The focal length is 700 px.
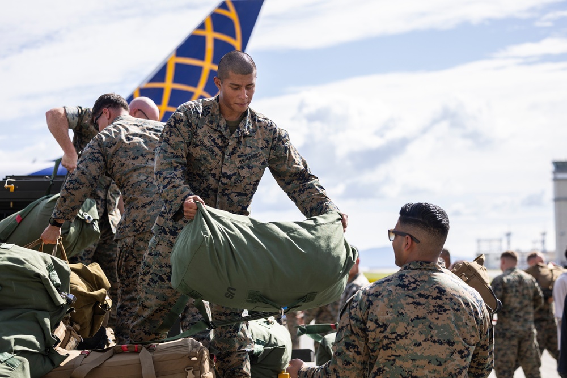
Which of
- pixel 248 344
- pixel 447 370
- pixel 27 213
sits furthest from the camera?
pixel 27 213

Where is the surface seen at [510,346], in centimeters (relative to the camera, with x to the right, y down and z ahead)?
(343, 238, 1060)

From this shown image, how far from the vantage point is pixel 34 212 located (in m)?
5.00

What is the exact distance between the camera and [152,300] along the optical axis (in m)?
4.00

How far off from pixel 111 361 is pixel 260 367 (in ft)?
4.71

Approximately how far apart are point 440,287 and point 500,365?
818 centimetres

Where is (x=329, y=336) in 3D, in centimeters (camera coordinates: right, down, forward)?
(36, 117, 554)

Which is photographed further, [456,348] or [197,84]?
[197,84]

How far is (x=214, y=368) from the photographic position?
3863mm

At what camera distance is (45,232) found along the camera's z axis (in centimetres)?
448

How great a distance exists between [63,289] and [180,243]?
0.74m

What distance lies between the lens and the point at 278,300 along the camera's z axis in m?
3.52

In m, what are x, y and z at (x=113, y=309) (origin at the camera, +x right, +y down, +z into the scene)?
(-1.39, 0.99, 5.72)

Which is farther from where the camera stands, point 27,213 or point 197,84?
point 197,84

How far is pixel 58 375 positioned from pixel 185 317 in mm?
1130

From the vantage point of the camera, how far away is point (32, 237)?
16.1 ft

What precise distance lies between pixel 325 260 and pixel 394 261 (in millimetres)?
415

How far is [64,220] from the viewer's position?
455cm

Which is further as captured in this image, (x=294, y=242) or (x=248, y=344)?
(x=248, y=344)

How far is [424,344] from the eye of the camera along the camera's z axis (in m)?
3.10

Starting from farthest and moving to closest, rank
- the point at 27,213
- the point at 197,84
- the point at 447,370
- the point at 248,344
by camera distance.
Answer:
the point at 197,84, the point at 27,213, the point at 248,344, the point at 447,370

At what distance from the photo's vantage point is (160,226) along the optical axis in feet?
13.0

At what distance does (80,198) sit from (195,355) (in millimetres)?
1563
